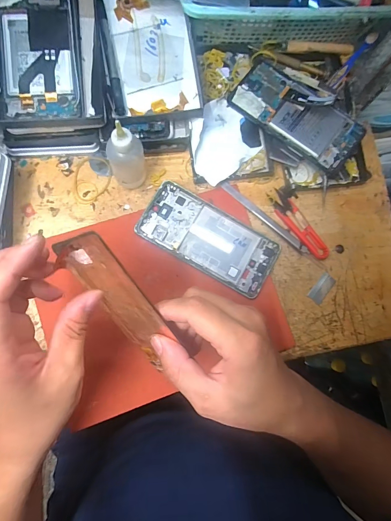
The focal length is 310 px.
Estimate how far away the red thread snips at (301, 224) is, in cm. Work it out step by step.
Endpoints: (276, 189), (320, 260)
Actual size ≈ 10.2 cm
Size in pixels = √((320 - 276)² + (260 - 189)²) = 84 px
Depth = focal length · actual size / size in pixels = 310 · 10.2 / 84 = 37.6 cm
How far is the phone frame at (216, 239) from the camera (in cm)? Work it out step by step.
Endpoints: (147, 205), (268, 276)
Actual size ≈ 16.2 cm
Size in pixels = √((268 - 147)² + (276 - 205)²) = 140 px
Depth = focal length · actual size / size in pixels = 310 · 16.2 / 140 = 35.9 cm
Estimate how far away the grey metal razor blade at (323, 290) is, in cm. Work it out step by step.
Endpoints: (332, 276), (312, 300)
Actual size ≈ 3.8 cm
Size in pixels = √((332 - 312)² + (300 - 276)²) = 31 px
Depth = focal length · actual size / size in pixels = 310 · 3.8 / 31 = 38.0 cm
